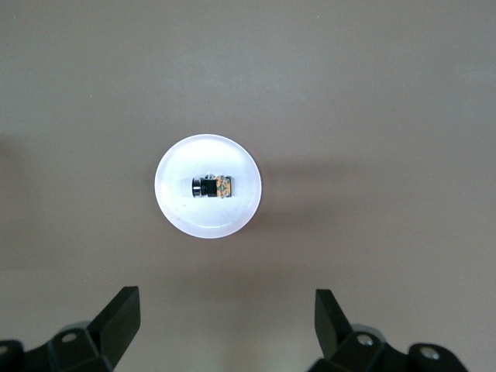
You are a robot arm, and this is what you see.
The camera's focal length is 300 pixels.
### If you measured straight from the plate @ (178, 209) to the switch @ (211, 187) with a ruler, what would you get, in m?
About 0.084 metres

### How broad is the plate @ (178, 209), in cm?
About 18.7 centimetres

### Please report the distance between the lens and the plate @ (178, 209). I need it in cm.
About 54.2 centimetres

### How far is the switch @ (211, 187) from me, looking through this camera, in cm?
About 50.6 centimetres

